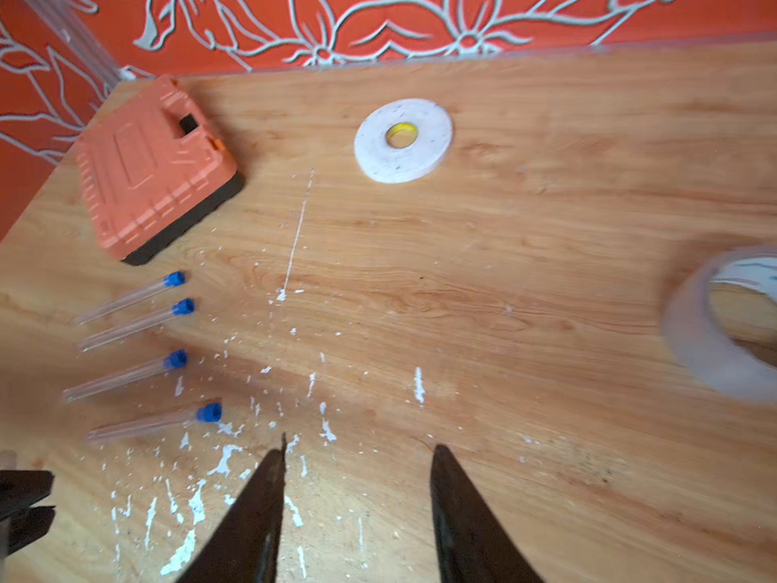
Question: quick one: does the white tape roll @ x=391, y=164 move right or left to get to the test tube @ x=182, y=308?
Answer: left

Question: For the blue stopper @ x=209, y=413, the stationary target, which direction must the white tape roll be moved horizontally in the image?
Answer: left

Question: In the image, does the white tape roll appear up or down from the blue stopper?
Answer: up

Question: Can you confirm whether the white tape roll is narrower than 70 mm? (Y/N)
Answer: N

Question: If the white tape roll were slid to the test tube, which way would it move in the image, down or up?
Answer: down

